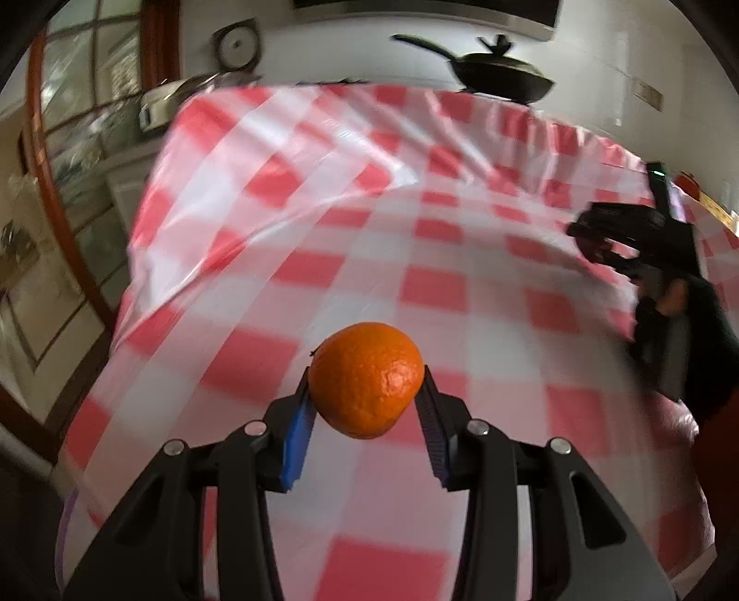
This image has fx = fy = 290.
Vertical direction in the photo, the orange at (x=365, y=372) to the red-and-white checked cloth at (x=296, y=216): up.
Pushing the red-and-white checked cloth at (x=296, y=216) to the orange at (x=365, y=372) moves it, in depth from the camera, closer
